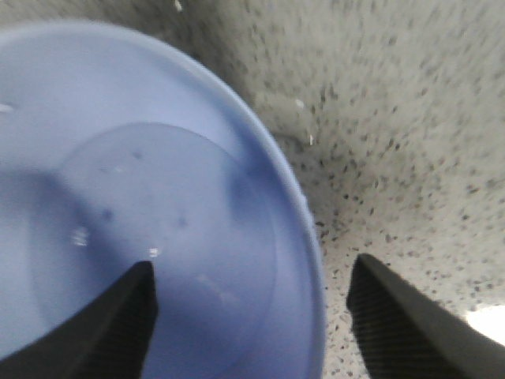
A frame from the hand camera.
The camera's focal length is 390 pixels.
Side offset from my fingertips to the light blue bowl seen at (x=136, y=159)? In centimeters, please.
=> left by 5.1 cm
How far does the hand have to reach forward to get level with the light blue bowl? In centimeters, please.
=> 6.0 cm
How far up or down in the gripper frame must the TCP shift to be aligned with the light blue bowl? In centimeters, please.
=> up by 2.1 cm
